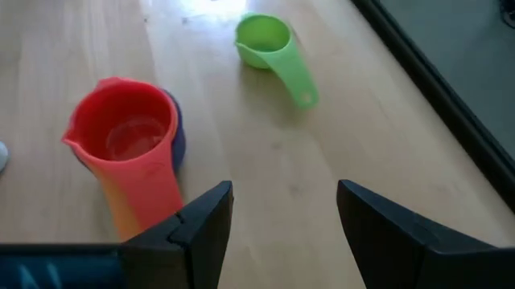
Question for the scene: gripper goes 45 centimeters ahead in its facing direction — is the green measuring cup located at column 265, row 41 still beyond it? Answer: no
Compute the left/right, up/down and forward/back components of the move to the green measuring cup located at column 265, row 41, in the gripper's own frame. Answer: 0.2 centimeters to the left, 6.4 centimeters up, 25.2 centimeters forward
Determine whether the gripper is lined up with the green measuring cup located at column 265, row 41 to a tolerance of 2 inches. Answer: no
